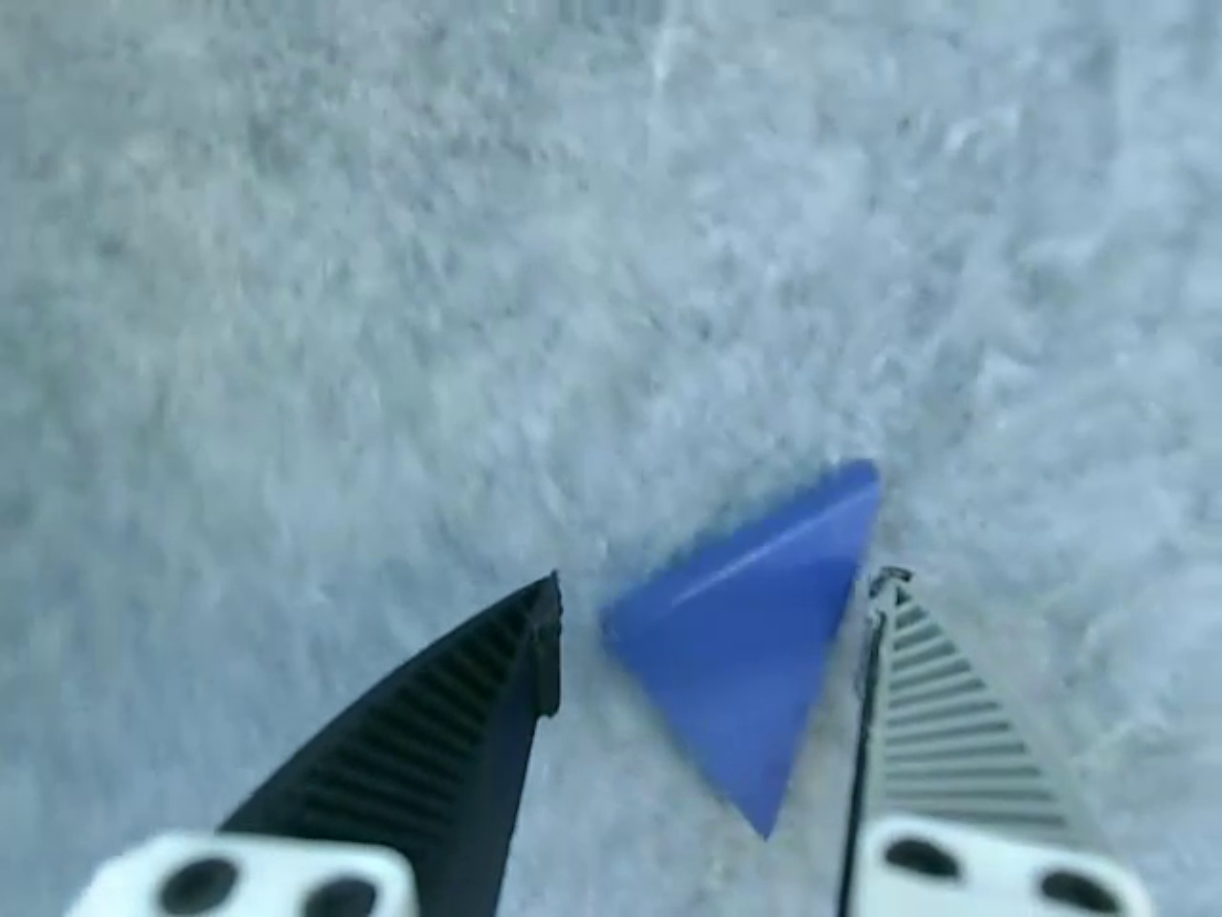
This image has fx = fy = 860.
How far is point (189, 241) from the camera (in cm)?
11.4
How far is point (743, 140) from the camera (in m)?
0.107
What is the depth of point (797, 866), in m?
0.155
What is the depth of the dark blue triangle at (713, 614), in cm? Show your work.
True span ≈ 2.9 cm
Opposite edges: (635, 588), (827, 652)
Apparent span = √((827 - 635)² + (652 - 588)²) = 202 px
Depth = focal length · true span / apparent span = 860 · 2.9 / 202 = 12.3 cm
